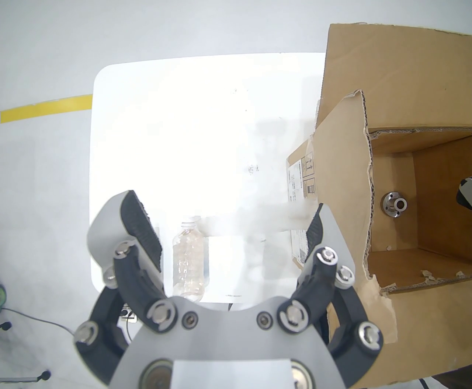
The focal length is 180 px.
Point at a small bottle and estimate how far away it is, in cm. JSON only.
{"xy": [189, 279], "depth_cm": 37.5}
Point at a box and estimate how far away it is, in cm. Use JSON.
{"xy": [408, 77], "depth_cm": 20.1}
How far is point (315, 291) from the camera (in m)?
0.070
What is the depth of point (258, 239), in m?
0.407
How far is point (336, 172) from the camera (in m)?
0.183
